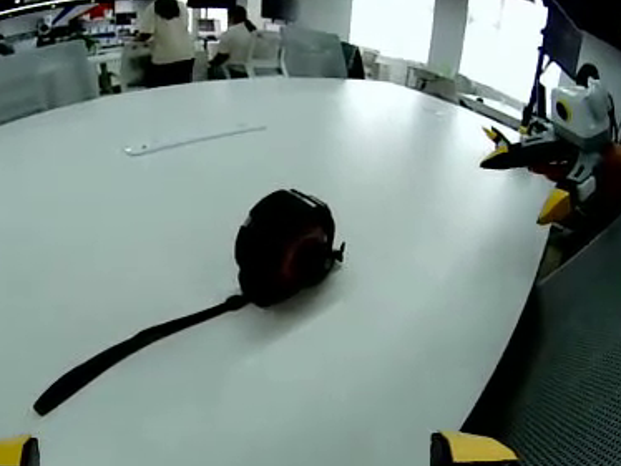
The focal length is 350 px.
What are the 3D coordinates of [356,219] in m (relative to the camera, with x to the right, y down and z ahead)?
(0.057, -0.017, 0.436)

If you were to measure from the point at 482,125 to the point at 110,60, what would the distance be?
3371mm

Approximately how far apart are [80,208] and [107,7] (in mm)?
7221

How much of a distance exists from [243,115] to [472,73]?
16.797ft

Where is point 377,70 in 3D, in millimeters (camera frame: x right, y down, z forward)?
(1108, -2518, 5027)

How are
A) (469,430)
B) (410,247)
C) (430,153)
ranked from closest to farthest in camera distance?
(469,430), (410,247), (430,153)

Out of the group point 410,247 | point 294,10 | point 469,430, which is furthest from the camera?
point 294,10

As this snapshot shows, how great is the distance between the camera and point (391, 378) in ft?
0.81

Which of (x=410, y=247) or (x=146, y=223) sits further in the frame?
(x=410, y=247)

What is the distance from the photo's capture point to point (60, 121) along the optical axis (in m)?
0.68

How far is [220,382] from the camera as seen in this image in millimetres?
220

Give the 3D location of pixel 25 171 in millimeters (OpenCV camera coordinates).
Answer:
(-464, -117, 442)

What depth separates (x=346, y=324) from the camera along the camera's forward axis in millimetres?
287

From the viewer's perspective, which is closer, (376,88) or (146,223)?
(146,223)

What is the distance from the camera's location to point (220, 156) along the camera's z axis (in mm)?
545

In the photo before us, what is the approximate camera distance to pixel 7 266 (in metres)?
0.27

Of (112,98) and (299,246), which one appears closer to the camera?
(299,246)

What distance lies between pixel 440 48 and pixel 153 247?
5782mm

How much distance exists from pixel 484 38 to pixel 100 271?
18.975ft

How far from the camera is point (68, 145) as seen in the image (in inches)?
21.48

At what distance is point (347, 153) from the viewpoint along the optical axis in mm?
640

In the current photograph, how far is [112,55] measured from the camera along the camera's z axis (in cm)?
285.4

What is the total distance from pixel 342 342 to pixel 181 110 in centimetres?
72.3
